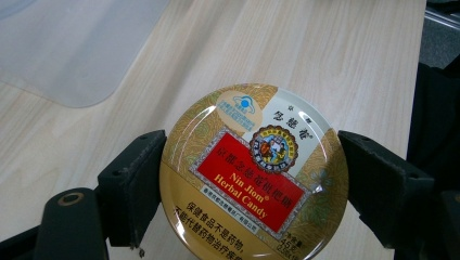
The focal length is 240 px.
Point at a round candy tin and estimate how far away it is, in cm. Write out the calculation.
Pixel: (254, 173)
Opposite edges: (161, 172), (346, 172)
Span in pixels = 346 - 161 = 185 px
Actual span ≈ 6.5 cm
Depth = focal length · actual span / span in pixels = 240 · 6.5 / 185 = 8.4 cm
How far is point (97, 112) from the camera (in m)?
0.17
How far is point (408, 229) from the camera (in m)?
0.07
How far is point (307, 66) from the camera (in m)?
0.20
